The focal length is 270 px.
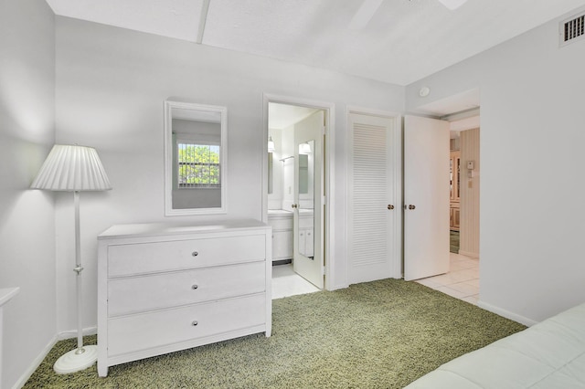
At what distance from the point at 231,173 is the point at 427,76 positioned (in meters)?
2.56

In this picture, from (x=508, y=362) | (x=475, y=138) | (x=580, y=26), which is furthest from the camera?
(x=475, y=138)

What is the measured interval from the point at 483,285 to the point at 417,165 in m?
1.50

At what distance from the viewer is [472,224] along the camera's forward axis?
4754mm

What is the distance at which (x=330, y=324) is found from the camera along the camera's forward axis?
2357 millimetres

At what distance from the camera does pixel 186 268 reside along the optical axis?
1916 mm

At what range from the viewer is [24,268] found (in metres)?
1.69

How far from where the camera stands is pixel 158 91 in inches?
92.0

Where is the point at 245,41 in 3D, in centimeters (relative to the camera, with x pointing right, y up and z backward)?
(-42, 137, -244)

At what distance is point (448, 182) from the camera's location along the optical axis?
140 inches

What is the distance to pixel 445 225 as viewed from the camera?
364 centimetres

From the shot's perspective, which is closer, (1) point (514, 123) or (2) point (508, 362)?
(2) point (508, 362)

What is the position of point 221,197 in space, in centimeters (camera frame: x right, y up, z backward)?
(-66, -3, -254)

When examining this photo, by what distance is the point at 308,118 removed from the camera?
3.48 metres

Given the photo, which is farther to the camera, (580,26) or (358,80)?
(358,80)

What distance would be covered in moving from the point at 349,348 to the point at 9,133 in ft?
8.42

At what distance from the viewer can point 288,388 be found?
1592 millimetres

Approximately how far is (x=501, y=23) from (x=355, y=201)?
206 centimetres

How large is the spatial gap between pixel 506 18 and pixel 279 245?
3.48m

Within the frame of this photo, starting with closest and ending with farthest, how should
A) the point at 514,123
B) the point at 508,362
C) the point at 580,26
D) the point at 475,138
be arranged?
the point at 508,362, the point at 580,26, the point at 514,123, the point at 475,138

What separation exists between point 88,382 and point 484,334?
283cm

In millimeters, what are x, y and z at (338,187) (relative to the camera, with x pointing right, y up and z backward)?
(536, 80, -3154)
